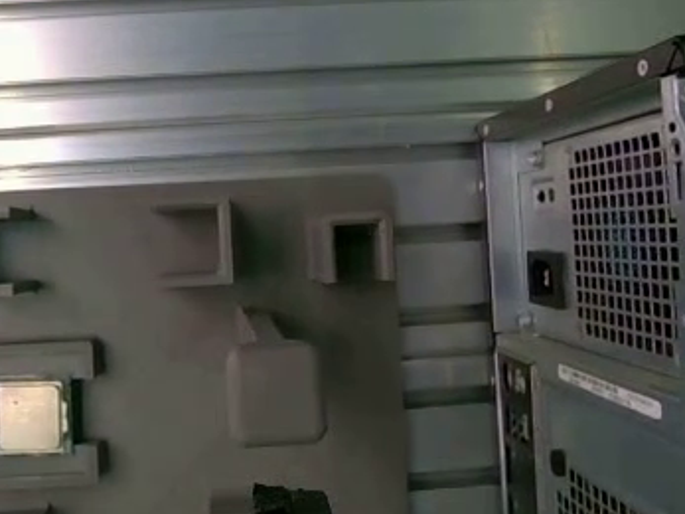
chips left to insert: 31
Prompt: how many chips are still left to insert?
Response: There are 31 chips left to insert.

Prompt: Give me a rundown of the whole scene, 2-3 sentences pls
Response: A flat dark grey board with raised holders and brackets lies on a ribbed metallic surface, and a shiny square chip-like part sits in a holder at the left. On the right is a metal computer-style case with a mesh grille, a black power socket and a white label strip. A small dark object pokes in at the bottom edge.

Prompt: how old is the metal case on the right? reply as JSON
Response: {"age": null, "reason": "can't tell the case's age from a photo"}

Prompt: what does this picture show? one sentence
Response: A grey fixture board with molded holders sits on a ribbed metal surface beside the back of a metal computer-style case.

Prompt: Need the closer of the bright square at pixel <30, 416> and the surface at <680, 153> to the camera.
Response: the surface at <680, 153>

Prompt: Please determine how far apart the bright square at pixel <30, 416> and the surface at <597, 378> are.
Response: 0.24 m

